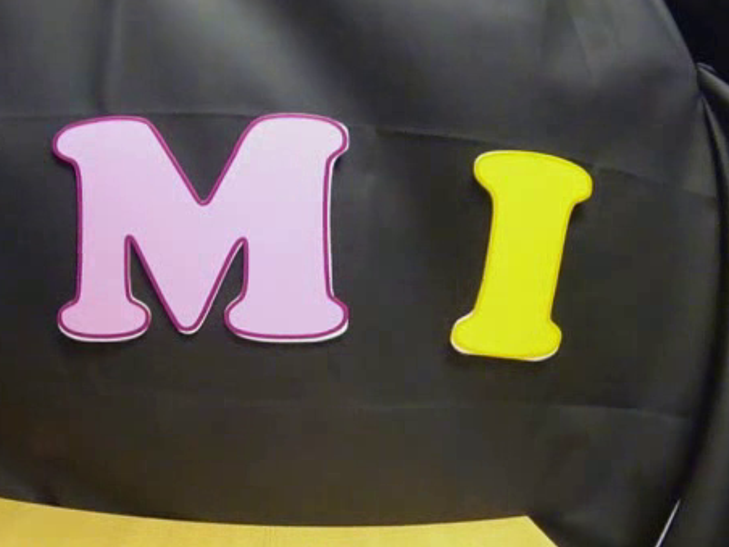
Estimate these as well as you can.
What's the camera's distance to pixel (491, 128)? Round it. -> approximately 67 centimeters
Tell which is farther away: pixel (500, 531) or pixel (23, 421). -> pixel (500, 531)
In this picture, how far from the camera is pixel (412, 97)? Round it. -> approximately 64 centimeters
From pixel (491, 128), how far is pixel (562, 296)? Round it. -> approximately 27 centimeters
i need the depth for pixel (416, 236)
Round it. -> approximately 65 centimeters
Pixel (524, 371) — depth? Round it. -> approximately 70 centimeters
